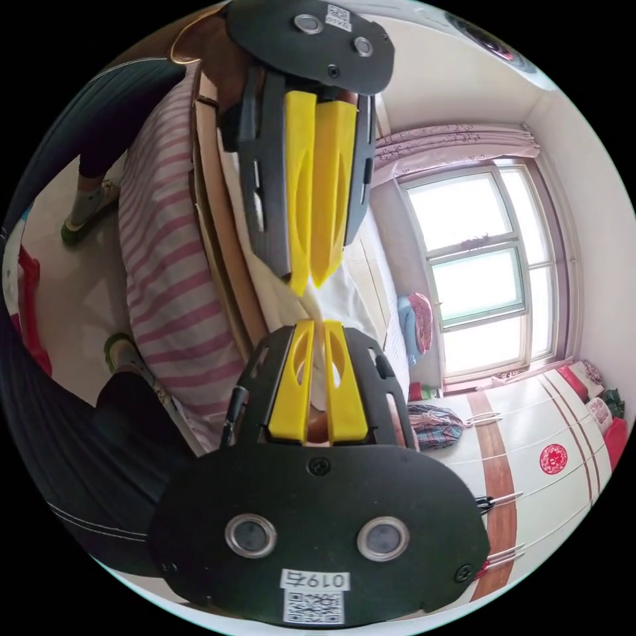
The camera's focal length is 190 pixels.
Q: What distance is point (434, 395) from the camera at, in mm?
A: 2769
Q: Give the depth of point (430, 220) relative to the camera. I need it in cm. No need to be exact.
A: 259
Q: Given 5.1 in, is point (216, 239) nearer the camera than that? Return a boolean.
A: False
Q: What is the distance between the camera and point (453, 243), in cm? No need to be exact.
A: 254
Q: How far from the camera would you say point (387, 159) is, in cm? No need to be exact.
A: 210
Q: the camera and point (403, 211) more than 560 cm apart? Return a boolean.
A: False
